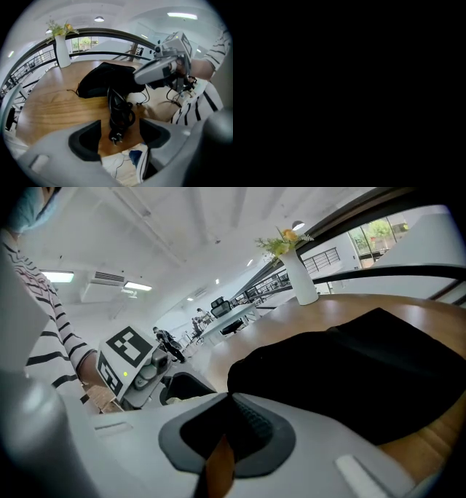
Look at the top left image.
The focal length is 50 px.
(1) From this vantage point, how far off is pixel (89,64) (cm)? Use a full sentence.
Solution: From where the picture was taken, pixel (89,64) is about 36.1 cm away.
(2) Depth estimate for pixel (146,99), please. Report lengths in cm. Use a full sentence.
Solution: Pixel (146,99) has a depth from the camera of 21.0 cm.
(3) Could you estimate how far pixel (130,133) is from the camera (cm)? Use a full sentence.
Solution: The camera is separated from pixel (130,133) by 12.1 cm.
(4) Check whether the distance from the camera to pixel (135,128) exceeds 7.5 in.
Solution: No
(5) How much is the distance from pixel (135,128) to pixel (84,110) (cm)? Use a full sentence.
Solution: Measured point to point, pixel (135,128) and pixel (84,110) are 15.5 cm apart.
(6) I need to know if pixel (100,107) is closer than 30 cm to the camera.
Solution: Yes
